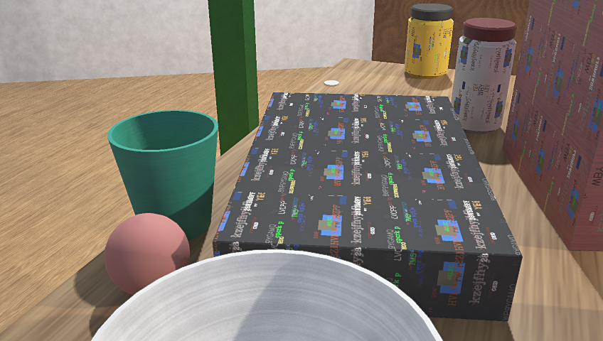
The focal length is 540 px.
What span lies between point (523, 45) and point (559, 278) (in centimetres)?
24.3

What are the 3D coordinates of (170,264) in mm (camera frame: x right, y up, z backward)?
(-86, -62, -351)

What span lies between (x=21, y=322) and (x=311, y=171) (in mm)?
228

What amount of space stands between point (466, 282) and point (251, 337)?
0.453 ft

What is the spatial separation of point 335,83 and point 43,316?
1.754 ft

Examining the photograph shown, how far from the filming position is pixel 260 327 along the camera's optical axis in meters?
0.316

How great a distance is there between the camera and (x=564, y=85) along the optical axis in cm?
43.4

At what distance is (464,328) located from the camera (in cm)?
34.5

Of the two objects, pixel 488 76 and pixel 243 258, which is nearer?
pixel 243 258

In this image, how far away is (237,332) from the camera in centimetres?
31.4

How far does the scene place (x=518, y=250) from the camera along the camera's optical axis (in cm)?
33.1

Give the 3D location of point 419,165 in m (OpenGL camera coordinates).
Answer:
(0.096, 0.004, -0.435)

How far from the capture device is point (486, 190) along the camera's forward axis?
39.8cm

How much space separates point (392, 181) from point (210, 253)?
15.2 centimetres

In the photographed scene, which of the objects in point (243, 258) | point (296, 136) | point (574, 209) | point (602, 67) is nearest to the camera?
point (243, 258)

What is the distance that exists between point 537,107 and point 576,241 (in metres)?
0.134

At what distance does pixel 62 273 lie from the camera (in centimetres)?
188.4

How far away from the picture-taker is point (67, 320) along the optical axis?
13.94 inches

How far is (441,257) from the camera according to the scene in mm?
332

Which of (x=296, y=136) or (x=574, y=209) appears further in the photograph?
(x=296, y=136)

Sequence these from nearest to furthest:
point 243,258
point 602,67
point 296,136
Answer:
1. point 243,258
2. point 602,67
3. point 296,136

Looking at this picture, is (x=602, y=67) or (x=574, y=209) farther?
(x=574, y=209)

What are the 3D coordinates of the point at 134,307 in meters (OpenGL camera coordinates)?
(-0.086, -0.071, -0.278)
